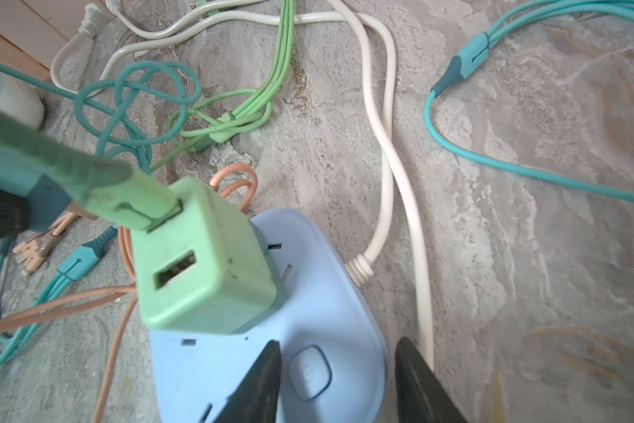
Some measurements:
> If this image were projected onto a thin screen and watched from in front of the screen, would the light green plastic cube plug near (209, 286) appear to the right or left of the blue power strip near (324, 326)?
left
> Suppose you list the objects from nearest to farthest relative to the camera. Is the blue power strip near (324, 326) listed earlier than the light green plastic cube plug near (209, 286)?
no
> If someone denied that the light green plastic cube plug near (209, 286) is nearer the camera than the blue power strip near (324, 326), would they be wrong or right?
wrong
> If the image were flipped left-to-right, on which side of the blue power strip near (324, 326) would the light green plastic cube plug near (209, 286) be, right or left?
right
